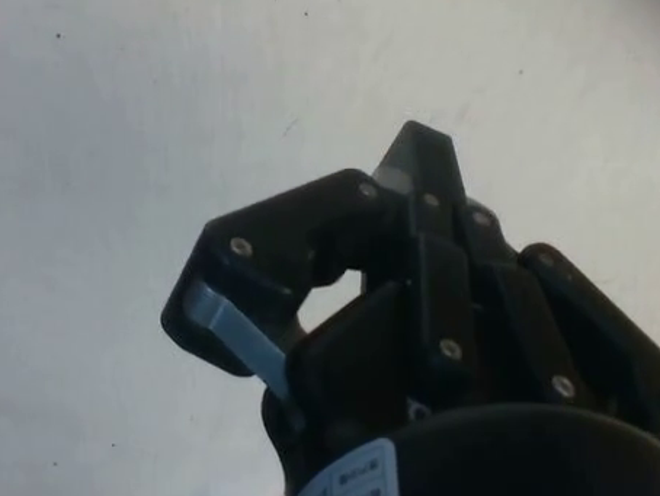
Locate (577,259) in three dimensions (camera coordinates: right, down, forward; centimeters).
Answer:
(16.5, 0.8, 59.9)

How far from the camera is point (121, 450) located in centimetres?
72.1

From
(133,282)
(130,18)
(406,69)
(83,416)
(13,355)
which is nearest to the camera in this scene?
(130,18)

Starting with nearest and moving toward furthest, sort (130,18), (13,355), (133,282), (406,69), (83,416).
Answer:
(130,18) → (406,69) → (133,282) → (13,355) → (83,416)

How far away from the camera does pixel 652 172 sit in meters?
0.55

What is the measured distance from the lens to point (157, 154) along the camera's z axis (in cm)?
51.9

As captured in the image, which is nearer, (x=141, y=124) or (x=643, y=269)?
(x=141, y=124)

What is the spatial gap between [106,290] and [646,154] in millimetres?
353

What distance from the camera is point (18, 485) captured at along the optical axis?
2.456 feet

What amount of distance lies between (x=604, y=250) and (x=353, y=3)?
0.818ft

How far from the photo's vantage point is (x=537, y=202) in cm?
56.2

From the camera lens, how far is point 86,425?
69.6cm

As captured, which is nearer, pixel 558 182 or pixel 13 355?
pixel 558 182

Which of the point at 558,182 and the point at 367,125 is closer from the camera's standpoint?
the point at 367,125

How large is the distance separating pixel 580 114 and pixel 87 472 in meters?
0.49

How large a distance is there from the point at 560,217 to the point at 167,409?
0.33 m

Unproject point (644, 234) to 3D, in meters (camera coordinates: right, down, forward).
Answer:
(0.204, -0.008, 0.587)

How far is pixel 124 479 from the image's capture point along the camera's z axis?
2.459ft

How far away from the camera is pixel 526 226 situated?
575 millimetres

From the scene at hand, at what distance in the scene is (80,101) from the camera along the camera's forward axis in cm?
49.1

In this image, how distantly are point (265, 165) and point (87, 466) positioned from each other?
0.35 meters

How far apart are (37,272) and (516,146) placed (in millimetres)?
316

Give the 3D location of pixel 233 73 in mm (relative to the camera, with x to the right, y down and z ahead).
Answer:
(-53, -95, 485)
